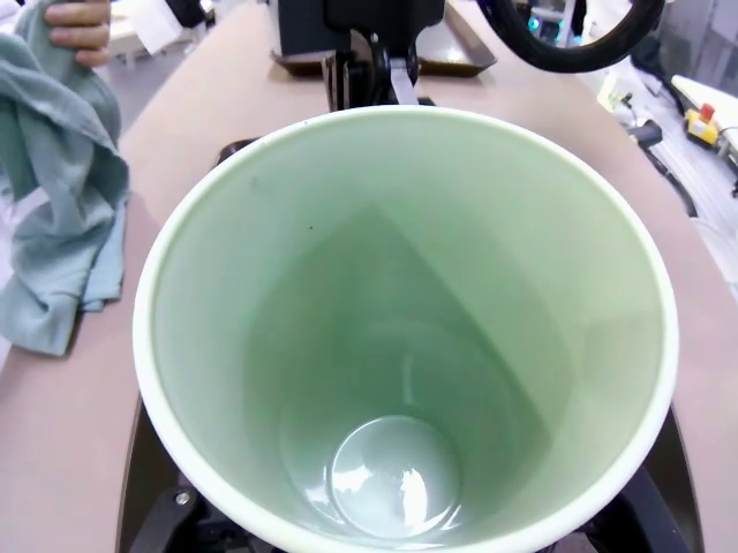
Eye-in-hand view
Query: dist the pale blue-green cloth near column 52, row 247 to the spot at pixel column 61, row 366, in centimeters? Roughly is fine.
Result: ~10 cm
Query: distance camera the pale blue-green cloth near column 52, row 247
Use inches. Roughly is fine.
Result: ~10 in
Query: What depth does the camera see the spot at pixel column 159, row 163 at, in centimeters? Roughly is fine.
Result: ~36 cm
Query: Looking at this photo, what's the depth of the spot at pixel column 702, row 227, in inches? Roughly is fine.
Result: ~18 in
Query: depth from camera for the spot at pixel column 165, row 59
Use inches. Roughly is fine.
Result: ~113 in
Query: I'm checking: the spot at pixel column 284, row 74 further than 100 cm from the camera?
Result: no
